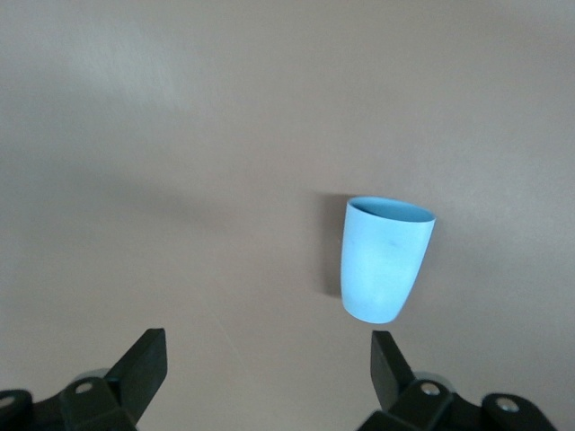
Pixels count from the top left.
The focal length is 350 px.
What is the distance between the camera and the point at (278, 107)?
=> 33.8 cm
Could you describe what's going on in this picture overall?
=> A light-blue tapered cup sits on a plain greyish surface, casting a soft shadow to its left. Two black gripper fingers with visible screws reach in from the bottom corners. The rest of the surface is bare.
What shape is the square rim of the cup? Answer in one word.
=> Round
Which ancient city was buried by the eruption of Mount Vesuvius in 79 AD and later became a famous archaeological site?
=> Pompeii was buried by the eruption of Mount Vesuvius in 79 AD.
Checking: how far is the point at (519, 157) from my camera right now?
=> 35.4 cm
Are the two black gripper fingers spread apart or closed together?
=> Spread apart
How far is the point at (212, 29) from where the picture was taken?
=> 32.2 cm
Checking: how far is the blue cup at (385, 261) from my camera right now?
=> 31.2 cm
